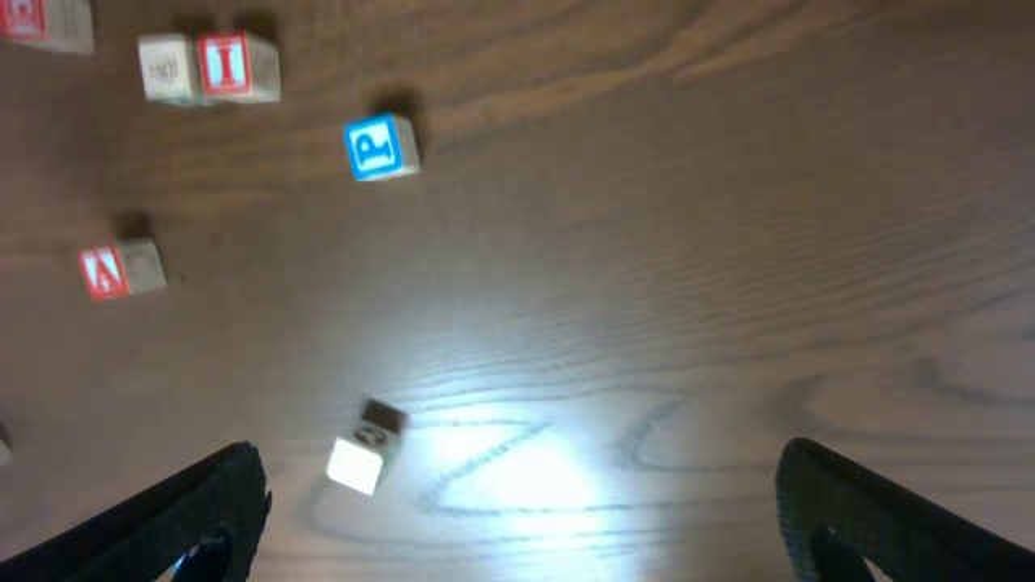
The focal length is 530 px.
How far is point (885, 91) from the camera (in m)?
0.27
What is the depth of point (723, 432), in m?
0.32
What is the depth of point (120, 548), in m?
0.06
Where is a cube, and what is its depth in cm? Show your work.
Location: (379, 136)
Edge pixels: (348, 156), (415, 139)
Apparent span = √((415 − 348)² + (156 − 139)²) = 69 px
Actual span ≈ 3.9 cm
Depth = focal length × actual span / apparent span = 530 × 3.9 / 69 = 30.0 cm
